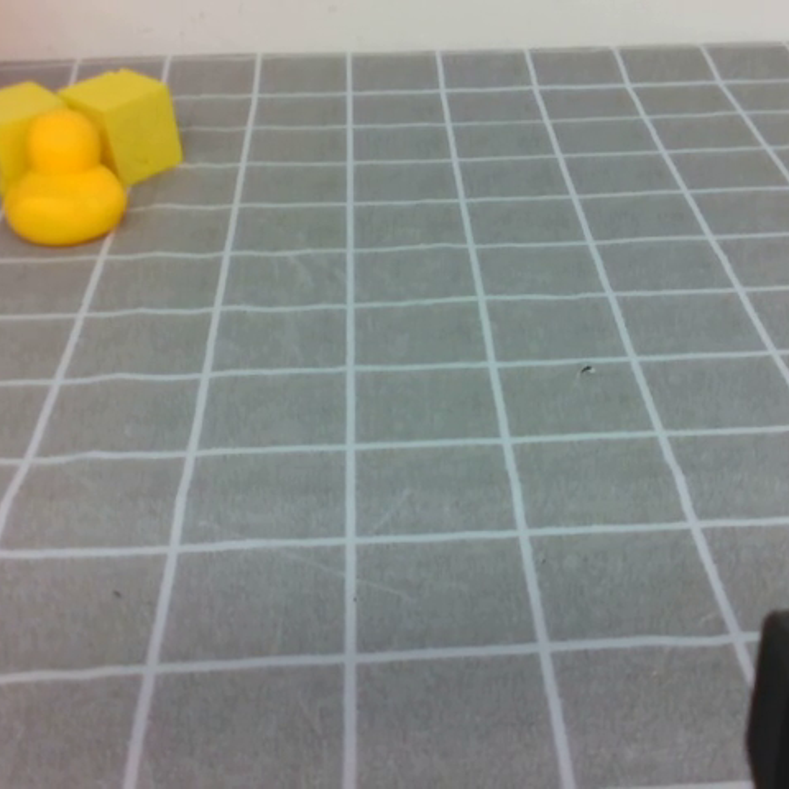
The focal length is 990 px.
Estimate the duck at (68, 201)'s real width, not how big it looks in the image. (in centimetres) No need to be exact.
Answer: That'd be about 4 cm.
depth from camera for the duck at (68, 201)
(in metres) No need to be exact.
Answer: About 0.40 m from the camera.
